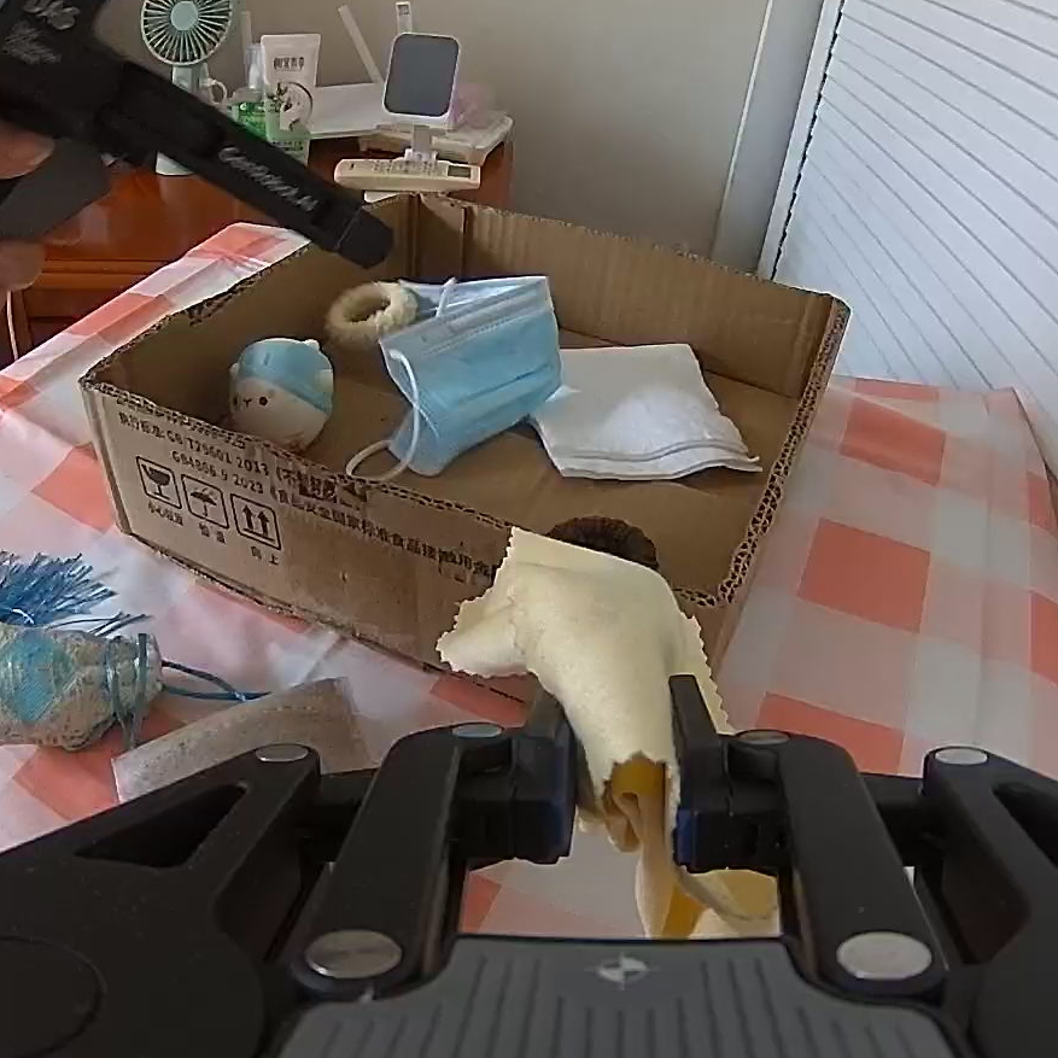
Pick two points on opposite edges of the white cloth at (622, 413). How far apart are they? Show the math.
Real size ≈ 8.9 cm
Opposite edges: (533, 418), (719, 409)
Size in the image = √((719 - 533)² + (418 - 409)²) = 186 px
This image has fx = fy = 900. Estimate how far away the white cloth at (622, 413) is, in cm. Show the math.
Distance from the camera = focal length × real size / size in the image = 900 × 8.9 / 186 = 43.1 cm
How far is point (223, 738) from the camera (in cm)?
24.5
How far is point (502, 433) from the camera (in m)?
0.403
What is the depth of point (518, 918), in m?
0.246
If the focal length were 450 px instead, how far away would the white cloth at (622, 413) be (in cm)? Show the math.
Distance from the camera = focal length × real size / size in the image = 450 × 8.9 / 186 = 21.5 cm
